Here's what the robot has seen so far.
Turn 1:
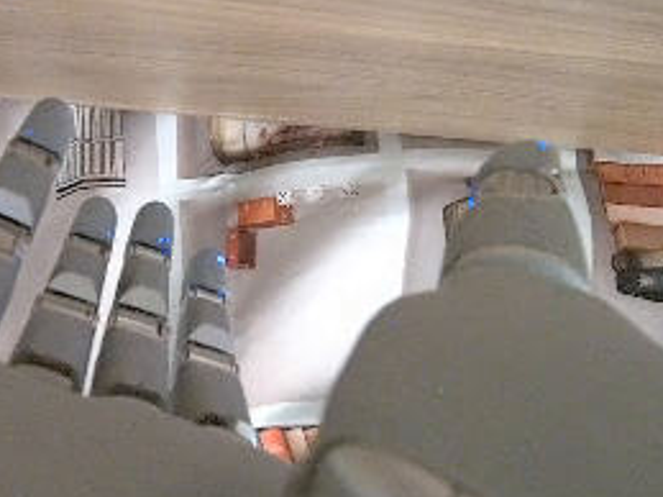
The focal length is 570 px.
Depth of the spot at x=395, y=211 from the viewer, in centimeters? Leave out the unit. 49.8
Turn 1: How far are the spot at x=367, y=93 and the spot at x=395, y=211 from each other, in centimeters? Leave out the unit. 11.2
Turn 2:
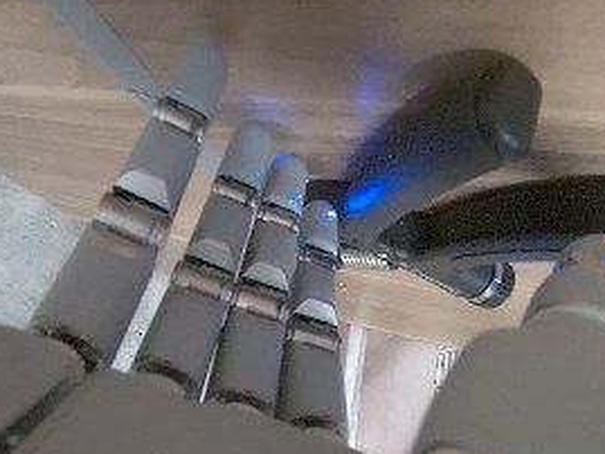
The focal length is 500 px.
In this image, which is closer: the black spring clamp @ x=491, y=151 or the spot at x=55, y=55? black spring clamp @ x=491, y=151
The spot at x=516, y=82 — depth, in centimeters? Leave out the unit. 12.4
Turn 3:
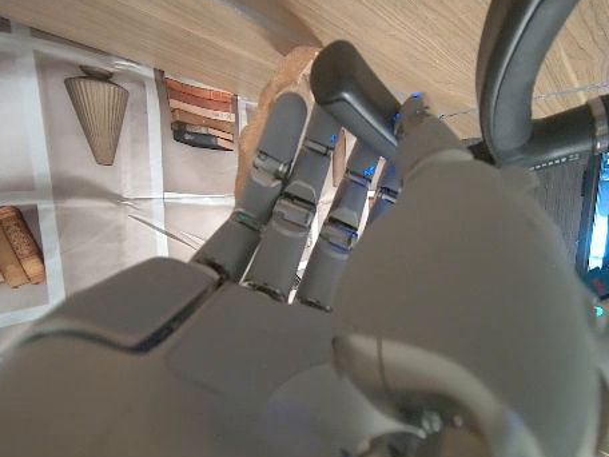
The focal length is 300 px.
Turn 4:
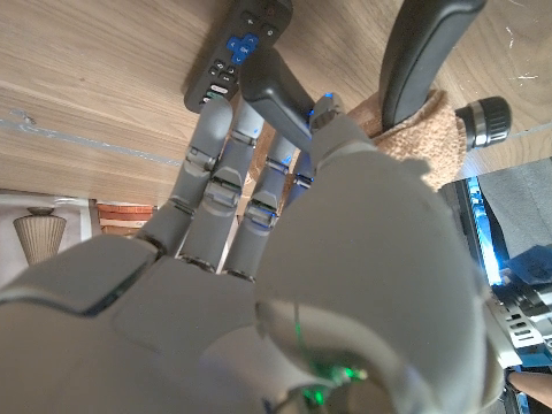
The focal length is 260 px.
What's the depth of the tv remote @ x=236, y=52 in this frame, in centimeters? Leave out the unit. 20.5
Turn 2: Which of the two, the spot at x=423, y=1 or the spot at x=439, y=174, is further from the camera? spot at x=439, y=174
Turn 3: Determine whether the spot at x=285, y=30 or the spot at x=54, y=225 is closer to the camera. spot at x=285, y=30
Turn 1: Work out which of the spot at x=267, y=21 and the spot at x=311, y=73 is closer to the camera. spot at x=267, y=21
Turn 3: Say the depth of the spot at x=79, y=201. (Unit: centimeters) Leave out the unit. 51.1
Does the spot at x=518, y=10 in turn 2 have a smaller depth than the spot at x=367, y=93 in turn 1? yes
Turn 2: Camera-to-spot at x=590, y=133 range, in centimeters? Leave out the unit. 14.3
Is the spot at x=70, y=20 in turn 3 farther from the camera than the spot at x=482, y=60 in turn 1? yes
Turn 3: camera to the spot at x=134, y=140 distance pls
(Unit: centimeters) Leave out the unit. 54.1
